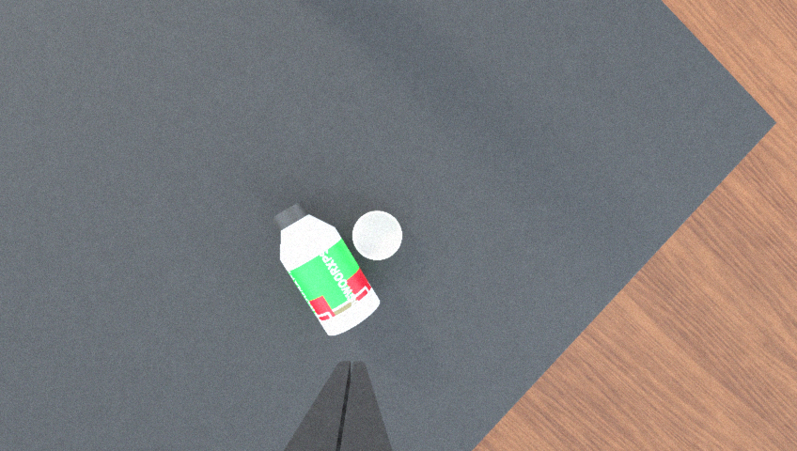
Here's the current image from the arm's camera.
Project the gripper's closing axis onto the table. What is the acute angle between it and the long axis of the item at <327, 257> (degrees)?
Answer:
60
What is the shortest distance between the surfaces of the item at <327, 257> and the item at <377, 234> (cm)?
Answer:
0.7
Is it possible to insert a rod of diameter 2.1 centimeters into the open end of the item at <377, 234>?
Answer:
yes
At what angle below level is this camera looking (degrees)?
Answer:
83
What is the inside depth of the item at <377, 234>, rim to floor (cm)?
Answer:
1.5
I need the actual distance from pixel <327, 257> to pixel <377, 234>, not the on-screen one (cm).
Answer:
6.4
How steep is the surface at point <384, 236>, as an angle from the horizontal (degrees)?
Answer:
0
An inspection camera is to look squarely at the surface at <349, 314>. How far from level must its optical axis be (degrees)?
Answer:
83
